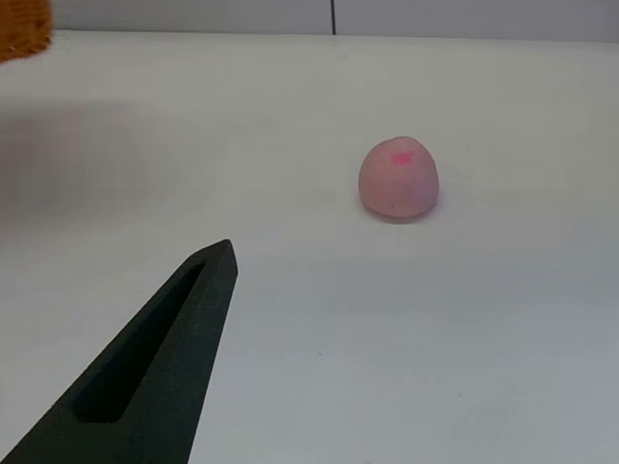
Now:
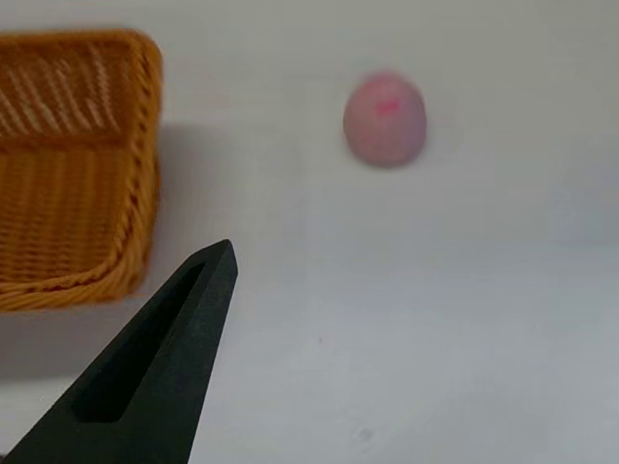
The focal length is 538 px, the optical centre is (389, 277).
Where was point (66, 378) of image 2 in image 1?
[15, 387]
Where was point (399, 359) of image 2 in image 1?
[406, 385]
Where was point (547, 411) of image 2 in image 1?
[586, 446]
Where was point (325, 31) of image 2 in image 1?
[345, 130]
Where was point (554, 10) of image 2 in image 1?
[552, 124]
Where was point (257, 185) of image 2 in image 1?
[266, 229]
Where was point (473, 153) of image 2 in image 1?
[484, 214]
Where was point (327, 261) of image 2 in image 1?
[332, 292]
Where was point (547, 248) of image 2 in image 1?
[567, 290]
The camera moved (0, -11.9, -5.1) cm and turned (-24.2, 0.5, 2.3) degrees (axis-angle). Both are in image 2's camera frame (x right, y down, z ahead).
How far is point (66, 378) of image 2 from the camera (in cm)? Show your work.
In image 1: (15, 387)
Lens distortion: small
With the camera's turn undone = (15, 387) rotated by (24.2, -0.5, -2.3) degrees = (9, 172)
Shift in y = 172 - 378 = -206 px
Pixels from centre = 172 - 277 = -105 px
Depth = (focal length × move down - pixels from centre × move ahead) / shift = (538 × (-11.9) - (-105) × (-5.1)) / (-206) = (-6402.2 - 535.5) / (-206) = -6937.7 / (-206) = 33.7 cm
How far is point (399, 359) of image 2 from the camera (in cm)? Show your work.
In image 1: (406, 385)
Lens distortion: small
With the camera's turn undone = (406, 385) rotated by (24.2, -0.5, -2.3) degrees = (401, 154)
Shift in y = 154 - 359 = -205 px
Pixels from centre = 154 - 277 = -123 px
Depth = (focal length × move down - pixels from centre × move ahead) / shift = (538 × (-11.9) - (-123) × (-5.1)) / (-205) = (-6402.2 - 627.3) / (-205) = -7029.5 / (-205) = 34.3 cm
